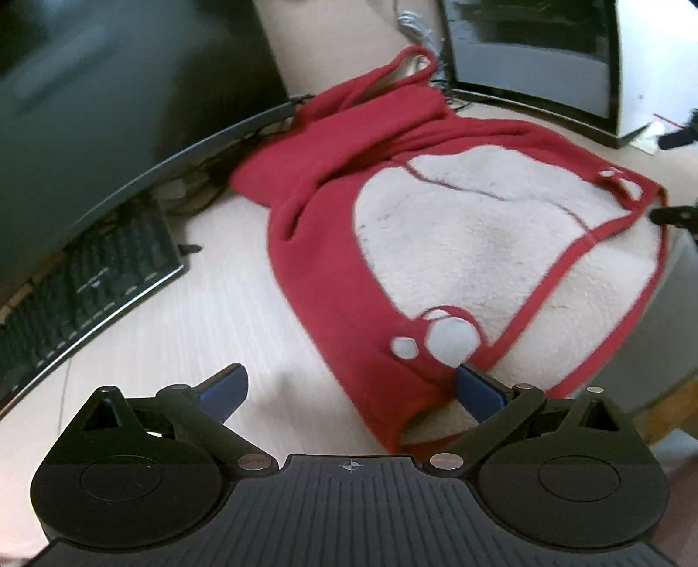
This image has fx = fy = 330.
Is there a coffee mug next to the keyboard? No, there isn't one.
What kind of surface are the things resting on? A pale, light-coloured desk or tabletop.
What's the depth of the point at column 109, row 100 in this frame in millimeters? 235 millimetres.
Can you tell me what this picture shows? A gripper with two dark fingers faces a red and whitish fleecy cloth item spread on a pale desk, with a black keyboard and dark screens around it.
